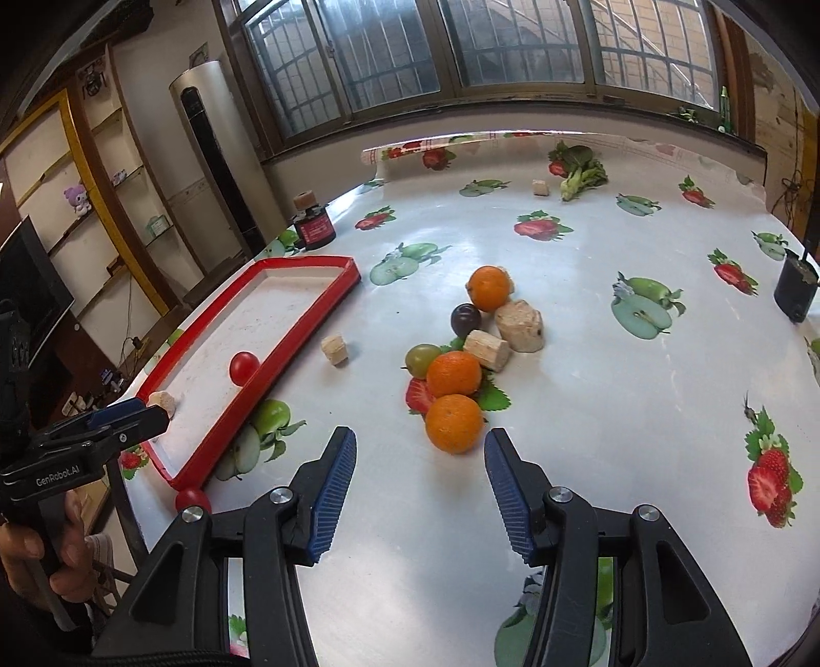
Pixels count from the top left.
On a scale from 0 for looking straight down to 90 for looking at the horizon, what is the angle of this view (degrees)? 49 deg
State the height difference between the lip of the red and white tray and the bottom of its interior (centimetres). 2.7 cm
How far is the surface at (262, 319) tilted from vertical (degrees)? 90 deg
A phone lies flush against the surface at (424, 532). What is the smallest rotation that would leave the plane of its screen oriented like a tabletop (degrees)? 0 deg
